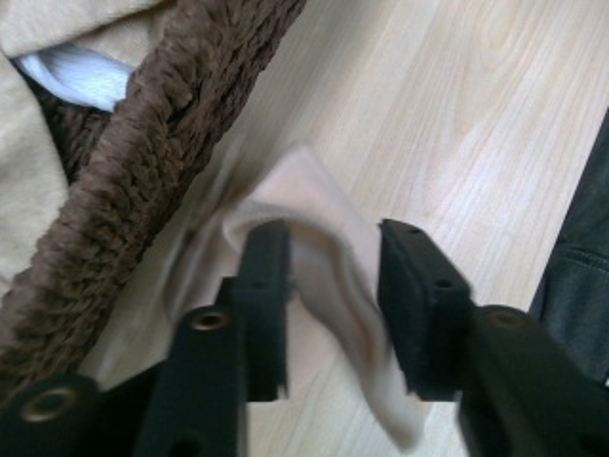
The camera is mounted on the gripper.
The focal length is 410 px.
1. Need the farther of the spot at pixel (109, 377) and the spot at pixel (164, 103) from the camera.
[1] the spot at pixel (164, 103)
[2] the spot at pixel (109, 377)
2
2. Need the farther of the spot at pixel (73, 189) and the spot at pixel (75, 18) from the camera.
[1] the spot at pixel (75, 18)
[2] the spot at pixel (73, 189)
1
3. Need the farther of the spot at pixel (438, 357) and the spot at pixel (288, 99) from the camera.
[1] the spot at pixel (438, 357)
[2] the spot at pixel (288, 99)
2
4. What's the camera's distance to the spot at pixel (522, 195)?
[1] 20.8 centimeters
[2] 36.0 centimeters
1
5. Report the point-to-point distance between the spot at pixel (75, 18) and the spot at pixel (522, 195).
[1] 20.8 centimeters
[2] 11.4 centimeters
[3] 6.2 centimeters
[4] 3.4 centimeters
1
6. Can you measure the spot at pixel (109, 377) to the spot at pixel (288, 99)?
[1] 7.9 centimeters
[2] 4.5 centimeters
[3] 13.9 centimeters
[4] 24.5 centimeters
3
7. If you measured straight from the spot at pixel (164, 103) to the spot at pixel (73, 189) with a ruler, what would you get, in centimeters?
2.1 centimeters.
